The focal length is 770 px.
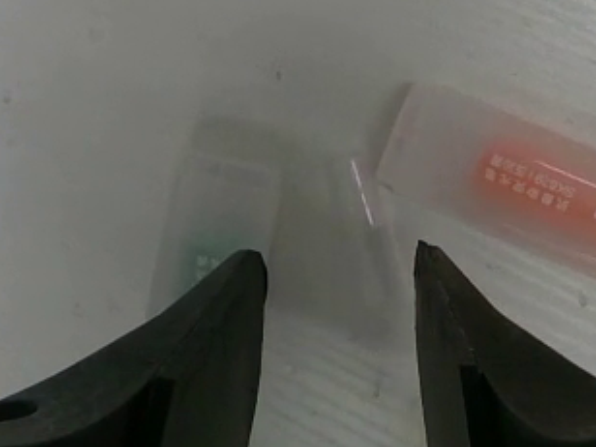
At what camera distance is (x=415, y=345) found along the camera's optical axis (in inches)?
6.66

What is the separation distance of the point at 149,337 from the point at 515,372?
46 millimetres

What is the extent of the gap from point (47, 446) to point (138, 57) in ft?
0.404

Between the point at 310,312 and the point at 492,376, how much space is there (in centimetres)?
9.2

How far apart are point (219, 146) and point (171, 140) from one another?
0.45 inches

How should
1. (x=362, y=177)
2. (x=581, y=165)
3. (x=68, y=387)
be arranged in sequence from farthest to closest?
(x=362, y=177) > (x=581, y=165) > (x=68, y=387)

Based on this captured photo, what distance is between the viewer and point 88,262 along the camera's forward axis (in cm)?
18.3

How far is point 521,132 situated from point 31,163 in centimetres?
11.0

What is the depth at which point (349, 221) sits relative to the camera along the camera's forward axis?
167 mm

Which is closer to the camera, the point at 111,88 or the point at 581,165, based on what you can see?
the point at 581,165

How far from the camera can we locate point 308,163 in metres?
0.166

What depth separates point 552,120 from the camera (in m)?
0.153

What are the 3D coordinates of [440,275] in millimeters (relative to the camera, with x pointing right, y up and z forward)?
(23, -8, 122)

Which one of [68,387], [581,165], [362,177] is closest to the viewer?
[68,387]

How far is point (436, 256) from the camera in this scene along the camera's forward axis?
13.3 centimetres

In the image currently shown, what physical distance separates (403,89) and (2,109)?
9.2 centimetres

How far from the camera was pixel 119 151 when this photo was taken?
0.175m

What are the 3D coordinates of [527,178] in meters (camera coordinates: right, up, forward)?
(0.044, 0.009, 0.144)

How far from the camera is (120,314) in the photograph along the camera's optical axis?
184 mm

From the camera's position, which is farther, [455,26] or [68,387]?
[455,26]

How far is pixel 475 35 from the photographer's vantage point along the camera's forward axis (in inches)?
5.98

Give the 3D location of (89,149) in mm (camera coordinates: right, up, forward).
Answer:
(-47, 17, 177)

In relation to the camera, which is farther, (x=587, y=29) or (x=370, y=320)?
(x=370, y=320)
